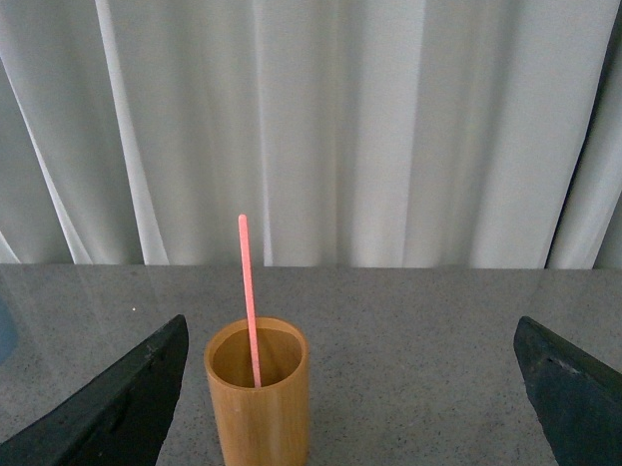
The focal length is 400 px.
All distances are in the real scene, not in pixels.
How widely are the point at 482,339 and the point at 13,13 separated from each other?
0.69 metres

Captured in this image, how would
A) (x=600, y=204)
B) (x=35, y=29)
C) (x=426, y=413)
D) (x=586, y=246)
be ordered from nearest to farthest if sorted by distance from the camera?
1. (x=426, y=413)
2. (x=35, y=29)
3. (x=600, y=204)
4. (x=586, y=246)

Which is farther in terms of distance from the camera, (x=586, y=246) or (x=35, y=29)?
(x=586, y=246)

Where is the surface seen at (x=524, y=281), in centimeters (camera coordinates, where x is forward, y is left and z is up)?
(60.4, -32.7, -7.5)

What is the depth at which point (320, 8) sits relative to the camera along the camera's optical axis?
47.1cm

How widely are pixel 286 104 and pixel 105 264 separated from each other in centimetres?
41.0

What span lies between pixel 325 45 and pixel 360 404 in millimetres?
424

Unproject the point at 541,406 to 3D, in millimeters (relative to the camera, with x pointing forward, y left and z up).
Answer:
(89, -52, -39)

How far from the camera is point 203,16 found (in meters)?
0.50

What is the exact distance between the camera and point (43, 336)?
51.7cm

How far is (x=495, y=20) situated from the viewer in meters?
0.48

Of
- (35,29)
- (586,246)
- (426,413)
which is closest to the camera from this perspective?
(426,413)

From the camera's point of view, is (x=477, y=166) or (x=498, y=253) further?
(x=498, y=253)

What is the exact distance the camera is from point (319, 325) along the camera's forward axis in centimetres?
52.5

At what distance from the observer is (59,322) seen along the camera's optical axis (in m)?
0.54

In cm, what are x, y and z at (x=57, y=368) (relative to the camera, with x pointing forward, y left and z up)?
(46.9, 30.3, -16.2)

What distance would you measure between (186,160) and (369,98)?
0.891ft

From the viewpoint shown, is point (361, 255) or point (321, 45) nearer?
point (321, 45)

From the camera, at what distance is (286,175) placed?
56.7cm

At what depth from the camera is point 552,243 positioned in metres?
0.64

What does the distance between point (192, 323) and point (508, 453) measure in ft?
1.29

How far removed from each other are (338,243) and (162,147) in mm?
307

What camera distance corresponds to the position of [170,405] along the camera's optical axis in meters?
0.09
